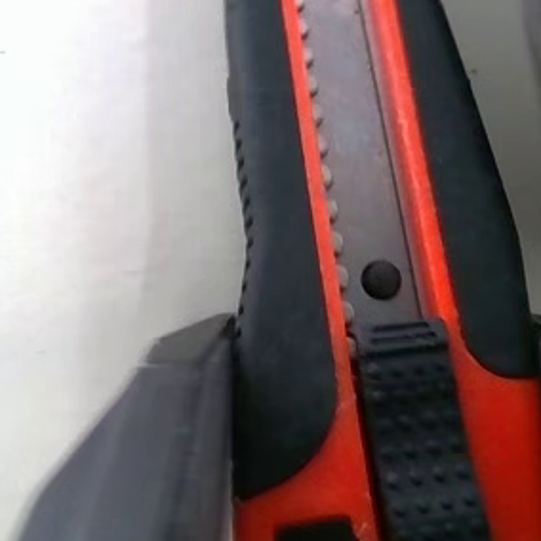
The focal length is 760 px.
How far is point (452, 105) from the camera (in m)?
0.099
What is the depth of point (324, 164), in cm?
9.6
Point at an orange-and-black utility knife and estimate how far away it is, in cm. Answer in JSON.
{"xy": [393, 511], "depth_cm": 8.4}
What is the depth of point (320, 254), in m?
0.092
